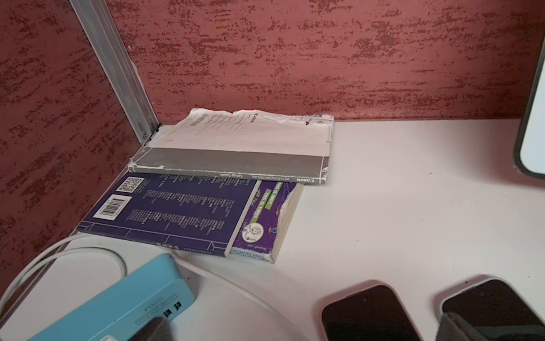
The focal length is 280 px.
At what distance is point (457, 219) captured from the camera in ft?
0.969

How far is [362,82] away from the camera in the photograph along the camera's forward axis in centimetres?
46.5

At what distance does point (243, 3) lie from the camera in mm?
427

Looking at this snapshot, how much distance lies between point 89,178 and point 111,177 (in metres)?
0.045

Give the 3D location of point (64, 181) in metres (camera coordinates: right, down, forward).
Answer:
(-0.293, 0.015, 0.435)

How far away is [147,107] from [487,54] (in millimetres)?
599

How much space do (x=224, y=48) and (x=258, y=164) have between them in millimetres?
227

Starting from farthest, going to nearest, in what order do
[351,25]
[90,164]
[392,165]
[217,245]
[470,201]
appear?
1. [90,164]
2. [351,25]
3. [392,165]
4. [470,201]
5. [217,245]

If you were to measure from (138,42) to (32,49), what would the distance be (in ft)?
0.475

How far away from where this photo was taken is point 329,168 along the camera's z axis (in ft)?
1.281

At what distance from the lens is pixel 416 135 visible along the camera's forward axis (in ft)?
1.373

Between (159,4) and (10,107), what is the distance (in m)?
0.235

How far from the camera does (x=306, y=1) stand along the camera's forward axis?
1.337 feet

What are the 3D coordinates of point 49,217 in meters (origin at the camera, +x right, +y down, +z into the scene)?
(-0.299, 0.059, 0.414)

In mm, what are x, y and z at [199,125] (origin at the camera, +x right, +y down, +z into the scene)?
(-115, -68, 468)

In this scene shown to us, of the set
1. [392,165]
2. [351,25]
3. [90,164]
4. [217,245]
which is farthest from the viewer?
[90,164]

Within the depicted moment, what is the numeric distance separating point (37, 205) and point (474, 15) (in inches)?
25.58

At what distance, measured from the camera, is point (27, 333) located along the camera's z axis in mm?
287

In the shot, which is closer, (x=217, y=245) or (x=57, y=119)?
(x=217, y=245)

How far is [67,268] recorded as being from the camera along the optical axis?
13.19 inches

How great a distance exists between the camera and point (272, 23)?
436 mm

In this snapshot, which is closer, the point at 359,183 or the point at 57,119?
the point at 359,183

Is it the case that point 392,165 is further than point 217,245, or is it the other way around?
point 392,165
